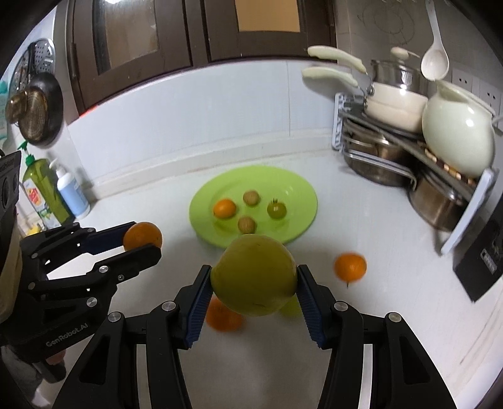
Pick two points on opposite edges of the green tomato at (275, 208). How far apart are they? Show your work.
Real size ≈ 3.2 cm
Opposite edges: (268, 205), (286, 215)
Size in the image = √((286 − 268)² + (215 − 205)²) = 21 px
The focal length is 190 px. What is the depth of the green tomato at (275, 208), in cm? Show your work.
Depth = focal length × real size / size in the image = 190 × 3.2 / 21 = 29.0 cm
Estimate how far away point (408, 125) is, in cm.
25.6
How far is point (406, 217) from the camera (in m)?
0.288
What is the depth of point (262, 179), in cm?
39.3
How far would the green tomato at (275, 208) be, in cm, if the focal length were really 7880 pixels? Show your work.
Depth = focal length × real size / size in the image = 7880 × 3.2 / 21 = 1200.8 cm
